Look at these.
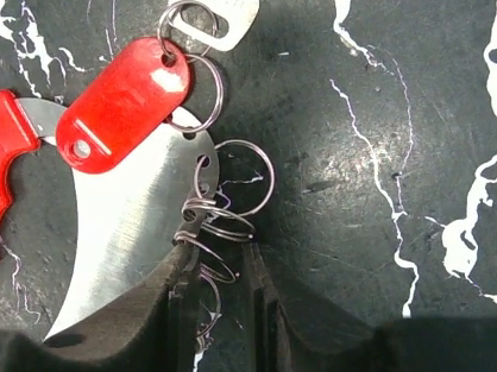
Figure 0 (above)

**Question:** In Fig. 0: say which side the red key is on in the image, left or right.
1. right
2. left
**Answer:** 2

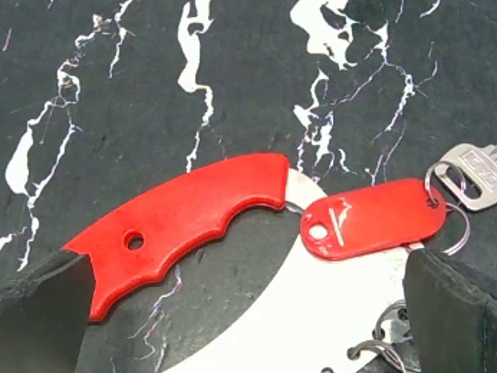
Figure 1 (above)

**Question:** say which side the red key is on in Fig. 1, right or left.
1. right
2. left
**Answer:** 1

